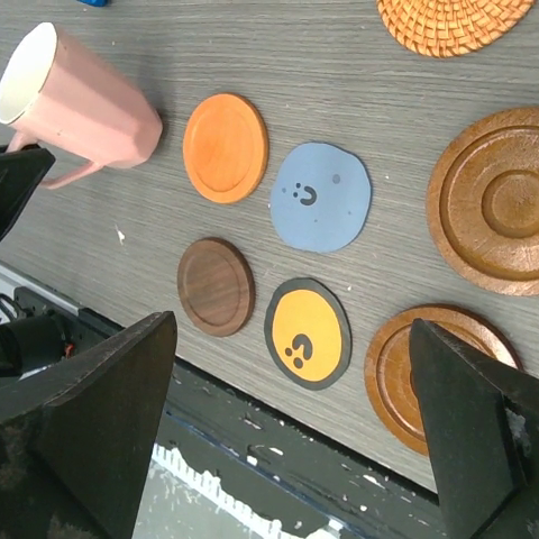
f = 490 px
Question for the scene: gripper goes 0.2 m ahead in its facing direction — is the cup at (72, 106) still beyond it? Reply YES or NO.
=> YES
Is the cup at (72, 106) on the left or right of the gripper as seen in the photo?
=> Hmm, left.
